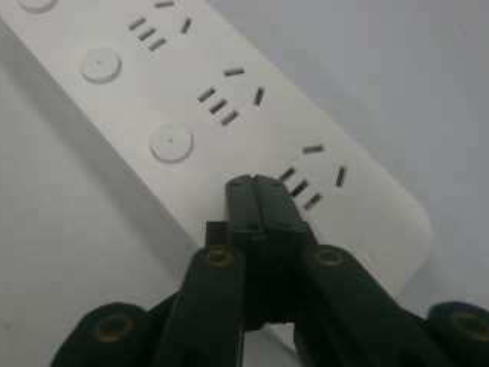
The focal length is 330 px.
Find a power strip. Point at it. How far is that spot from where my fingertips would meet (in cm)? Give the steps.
Where the fingertips would meet: at (241, 202), depth ≈ 11.2 cm
Power strip: at (205, 118), depth ≈ 12.1 cm
Forward = object depth - fingertip depth = 12.1 - 11.2 = 0.9 cm
Right of the fingertips ≈ -1.2 cm
Down from the fingertips ≈ -3.0 cm
Straight-line distance = sqrt(forward^2 + right^2 + down^2) = sqrt(0.9^2 + (-1.2)^2 + (-3.0)^2) = 3.4 cm
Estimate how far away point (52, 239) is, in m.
0.14
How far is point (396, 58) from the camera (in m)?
0.17
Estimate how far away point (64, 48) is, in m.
0.13
